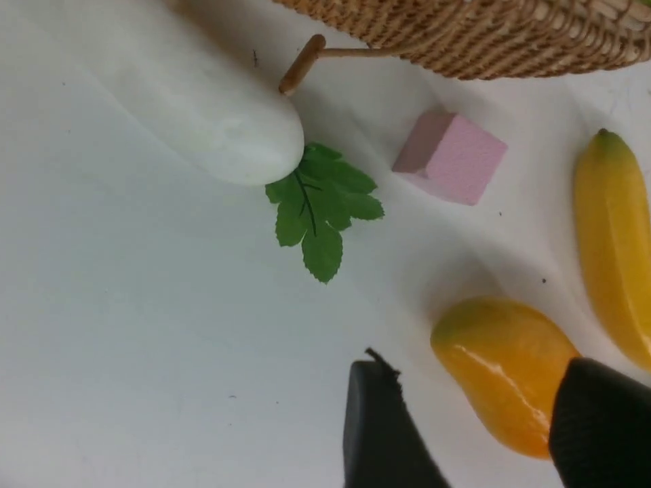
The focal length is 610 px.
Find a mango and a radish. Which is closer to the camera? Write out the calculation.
Mango: pixel (498, 366), depth ≈ 31.4 cm
Radish: pixel (207, 116), depth ≈ 26.0 cm
Compare the depths: 26.0 < 31.4
Closer to the camera: radish
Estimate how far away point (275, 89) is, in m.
0.27
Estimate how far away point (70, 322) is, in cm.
30.9
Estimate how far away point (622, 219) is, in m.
0.34
